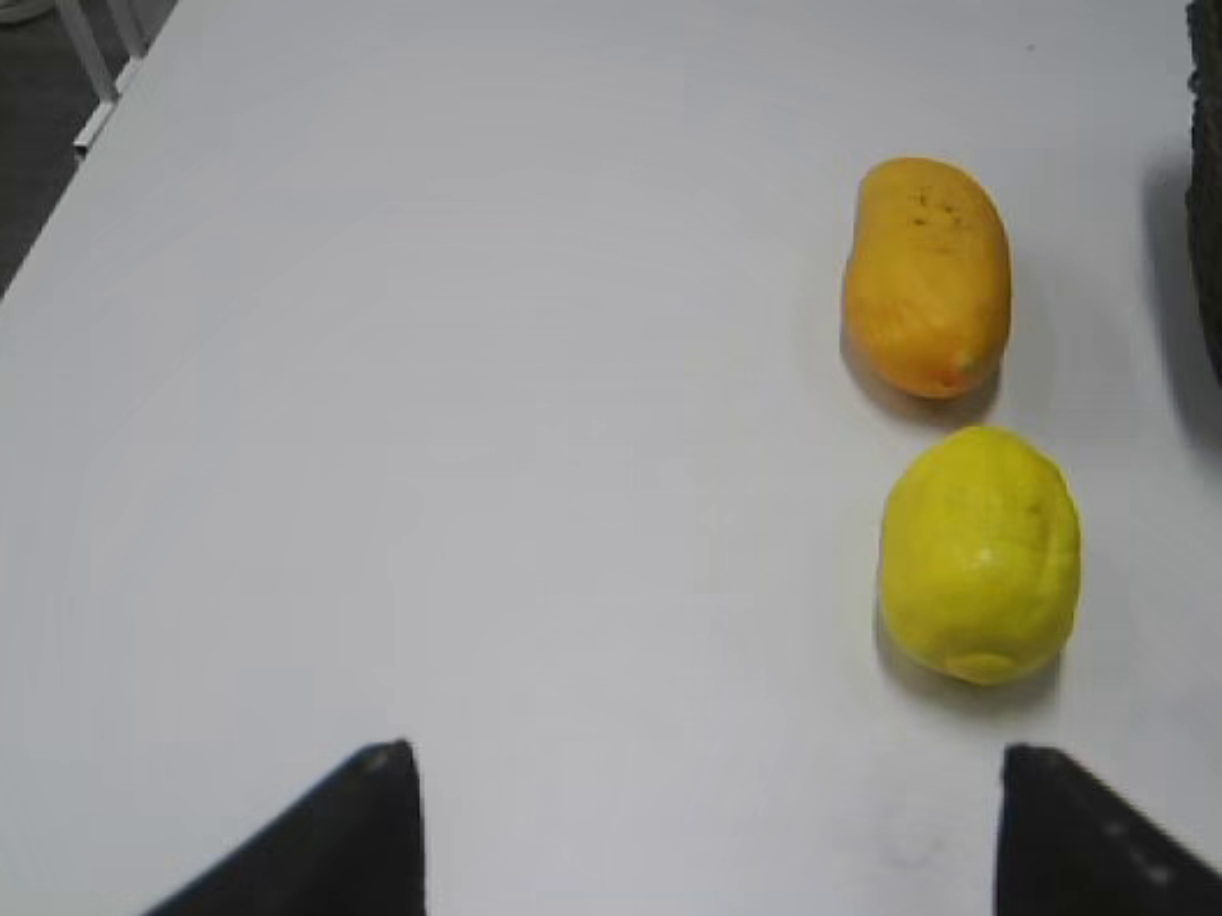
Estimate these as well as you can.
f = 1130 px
Question: In normalised coordinates running from -1 at the right edge to +1 at the left edge, is the mango seen at (930,272)'s horizontal coordinate positive or negative?
Answer: negative

Question: Does moving the pale yellow-green lumpy fruit seen at (979,560) to the image centre require decreasing its x-coordinate?
Answer: yes

Question: In top-left-origin pixel coordinates, is the y of the pale yellow-green lumpy fruit seen at (979,560) minus the y of the mango seen at (930,272) negative or positive?
Answer: positive

